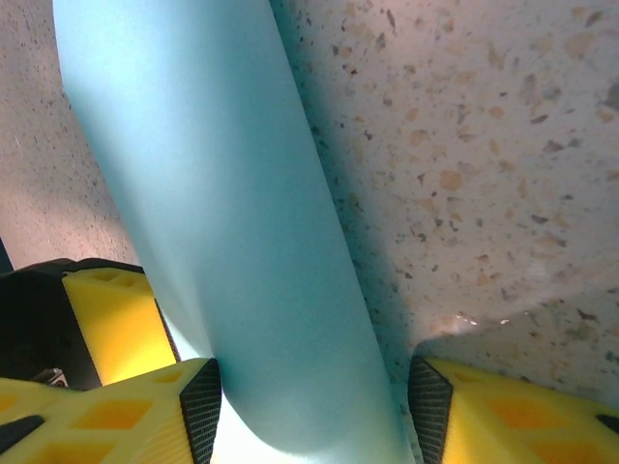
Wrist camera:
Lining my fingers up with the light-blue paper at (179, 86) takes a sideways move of 2.6 centimeters left.
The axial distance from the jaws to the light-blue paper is 0.8 centimeters.
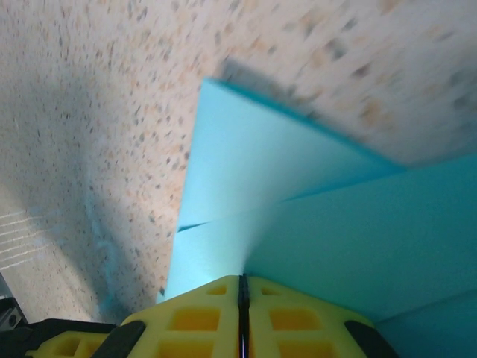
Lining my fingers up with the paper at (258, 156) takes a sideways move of 0.4 centimeters right.
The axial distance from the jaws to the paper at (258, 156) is 0.6 centimeters.
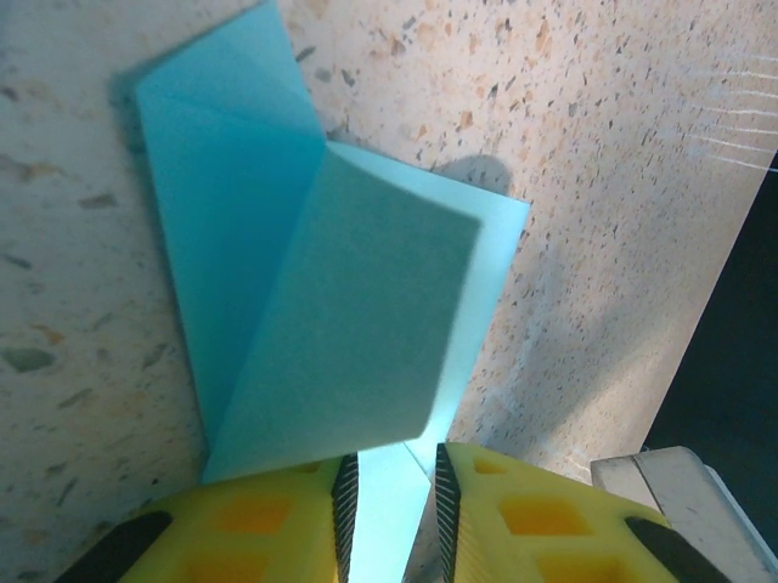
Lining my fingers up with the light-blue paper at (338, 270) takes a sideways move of 0.9 centimeters left.
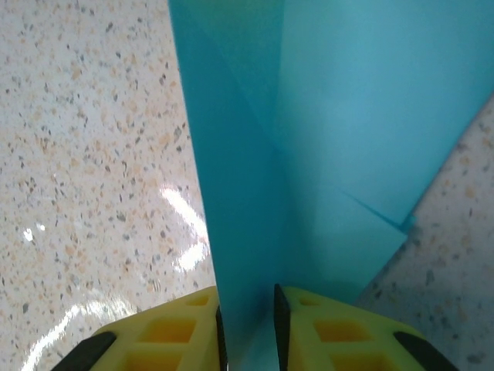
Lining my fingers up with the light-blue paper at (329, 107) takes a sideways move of 2.3 centimeters right.
